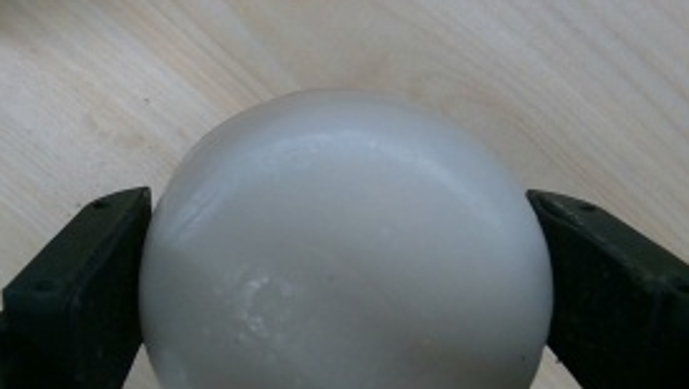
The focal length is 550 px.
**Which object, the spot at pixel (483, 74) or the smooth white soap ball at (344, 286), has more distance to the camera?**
the spot at pixel (483, 74)

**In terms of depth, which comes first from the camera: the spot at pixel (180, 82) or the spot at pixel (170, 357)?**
the spot at pixel (170, 357)

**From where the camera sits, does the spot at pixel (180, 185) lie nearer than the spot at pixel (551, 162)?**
yes

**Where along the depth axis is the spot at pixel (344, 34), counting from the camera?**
0.177 m

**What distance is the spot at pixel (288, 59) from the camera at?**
0.177 m

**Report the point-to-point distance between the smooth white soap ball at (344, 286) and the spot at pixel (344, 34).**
0.122 m

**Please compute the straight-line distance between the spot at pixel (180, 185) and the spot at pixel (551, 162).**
0.150 m

